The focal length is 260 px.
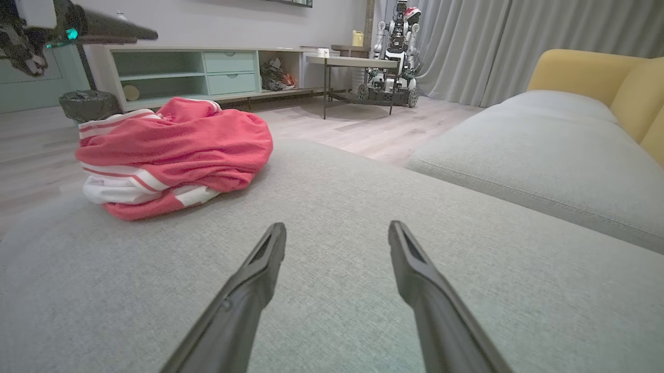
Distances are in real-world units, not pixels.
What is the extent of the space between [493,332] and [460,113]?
123.65 inches

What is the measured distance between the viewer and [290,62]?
2.44 m

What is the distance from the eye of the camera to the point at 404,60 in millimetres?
2643

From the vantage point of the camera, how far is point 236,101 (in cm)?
239.5

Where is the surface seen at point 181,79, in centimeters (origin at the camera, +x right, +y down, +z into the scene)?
(-116.3, -99.0, 193.8)

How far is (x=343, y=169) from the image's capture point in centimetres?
38.3

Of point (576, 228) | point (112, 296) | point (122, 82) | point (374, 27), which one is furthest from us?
point (374, 27)

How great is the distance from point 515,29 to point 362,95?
1.83 m

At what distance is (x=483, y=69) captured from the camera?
305.3 centimetres

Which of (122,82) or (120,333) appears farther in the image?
(122,82)

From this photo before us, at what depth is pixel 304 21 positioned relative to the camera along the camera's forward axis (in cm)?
258.7

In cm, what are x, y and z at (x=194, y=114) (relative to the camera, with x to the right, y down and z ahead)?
(-18.7, -12.6, 34.5)

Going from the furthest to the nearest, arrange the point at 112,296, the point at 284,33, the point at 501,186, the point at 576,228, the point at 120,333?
the point at 284,33, the point at 501,186, the point at 576,228, the point at 112,296, the point at 120,333

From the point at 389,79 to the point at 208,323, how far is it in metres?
3.15

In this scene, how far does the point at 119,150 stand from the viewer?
0.815 feet

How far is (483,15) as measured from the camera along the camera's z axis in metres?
2.85

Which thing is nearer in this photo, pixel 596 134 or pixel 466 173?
pixel 466 173

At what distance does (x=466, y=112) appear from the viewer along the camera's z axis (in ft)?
9.39

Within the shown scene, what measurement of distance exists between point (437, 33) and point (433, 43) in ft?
0.37

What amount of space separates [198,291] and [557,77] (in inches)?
113.10

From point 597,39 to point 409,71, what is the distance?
1.81 metres

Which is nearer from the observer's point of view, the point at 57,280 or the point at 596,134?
the point at 57,280

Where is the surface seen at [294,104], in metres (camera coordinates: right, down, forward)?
(-0.388, -1.059, 2.637)
